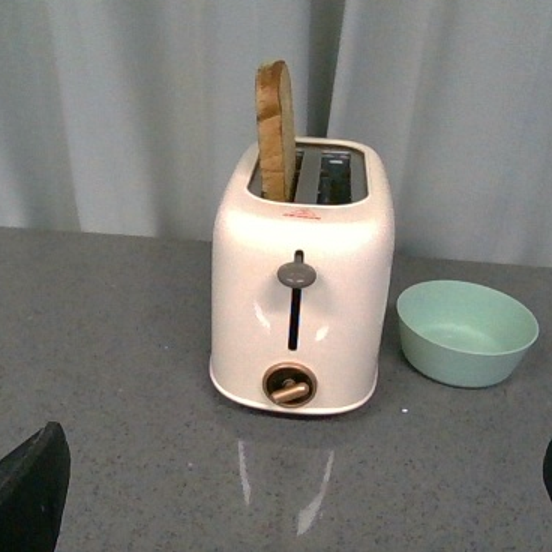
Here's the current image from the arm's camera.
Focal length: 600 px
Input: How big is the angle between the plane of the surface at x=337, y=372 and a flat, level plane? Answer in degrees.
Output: 90 degrees
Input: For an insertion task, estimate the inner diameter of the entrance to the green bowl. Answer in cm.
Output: 11 cm
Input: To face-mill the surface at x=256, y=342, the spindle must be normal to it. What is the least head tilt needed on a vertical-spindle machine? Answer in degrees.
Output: 89 degrees
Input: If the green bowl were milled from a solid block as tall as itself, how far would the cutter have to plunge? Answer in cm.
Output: 4 cm
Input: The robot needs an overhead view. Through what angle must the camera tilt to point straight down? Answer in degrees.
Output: 63 degrees
